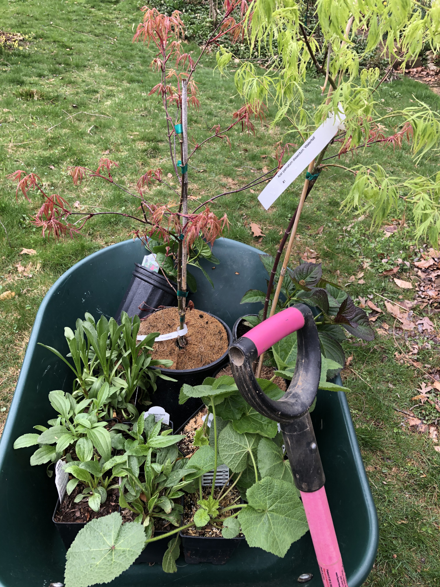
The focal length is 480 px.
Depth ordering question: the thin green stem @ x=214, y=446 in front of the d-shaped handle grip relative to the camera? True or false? False.
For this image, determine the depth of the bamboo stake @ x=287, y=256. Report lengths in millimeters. 917 mm.
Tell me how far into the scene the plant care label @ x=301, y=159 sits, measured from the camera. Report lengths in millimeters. 747 mm.
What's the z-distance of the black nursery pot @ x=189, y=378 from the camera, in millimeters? 1077 mm.
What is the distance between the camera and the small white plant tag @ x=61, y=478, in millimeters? 827 mm.
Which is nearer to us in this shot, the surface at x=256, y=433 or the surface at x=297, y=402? The surface at x=297, y=402.
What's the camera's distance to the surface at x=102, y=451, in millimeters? 830 mm.
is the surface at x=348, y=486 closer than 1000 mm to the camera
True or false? True.
